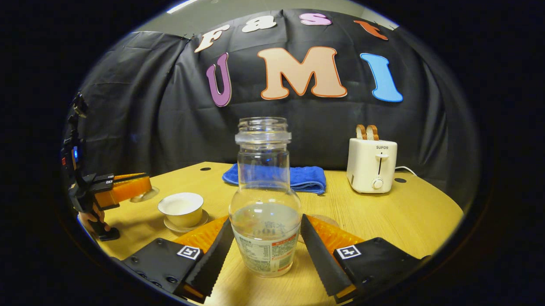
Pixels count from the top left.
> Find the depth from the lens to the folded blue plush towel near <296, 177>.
38.0 cm.
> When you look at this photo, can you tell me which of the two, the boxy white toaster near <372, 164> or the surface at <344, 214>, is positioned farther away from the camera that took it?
The boxy white toaster near <372, 164>.
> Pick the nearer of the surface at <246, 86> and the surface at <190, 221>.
The surface at <190, 221>.
